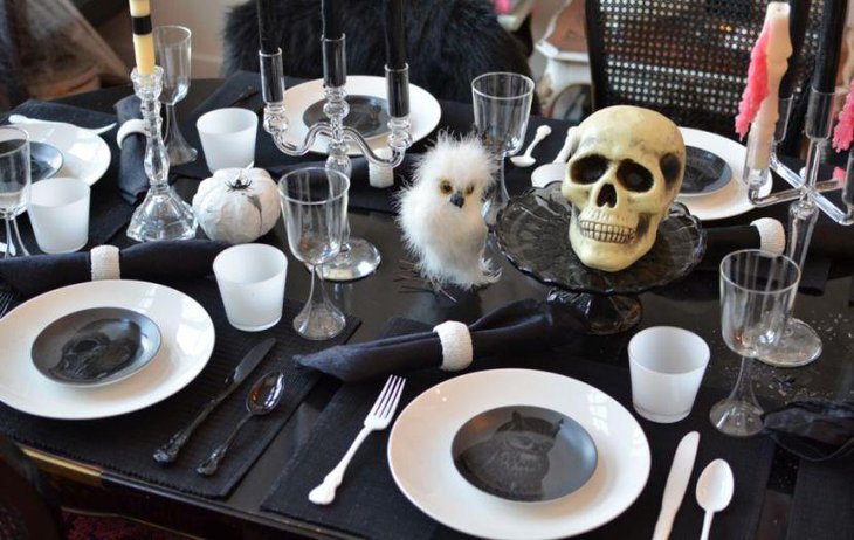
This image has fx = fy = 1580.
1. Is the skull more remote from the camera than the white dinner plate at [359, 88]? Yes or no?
no
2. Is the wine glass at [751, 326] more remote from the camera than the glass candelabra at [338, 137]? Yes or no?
no
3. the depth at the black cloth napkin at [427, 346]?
about 1.72 m
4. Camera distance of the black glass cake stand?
about 1.75 m
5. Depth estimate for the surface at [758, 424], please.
about 1.65 m
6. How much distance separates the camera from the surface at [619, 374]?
about 1.73 m
